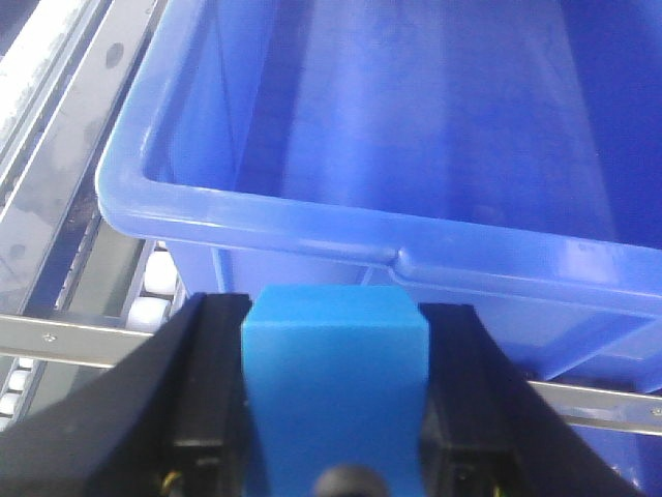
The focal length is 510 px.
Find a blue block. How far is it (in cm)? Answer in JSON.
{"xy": [333, 383], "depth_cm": 9.4}
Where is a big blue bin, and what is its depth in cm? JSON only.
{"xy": [310, 223], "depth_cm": 18.9}
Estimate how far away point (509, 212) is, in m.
0.406
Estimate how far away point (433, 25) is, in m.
0.503
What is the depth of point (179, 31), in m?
0.228
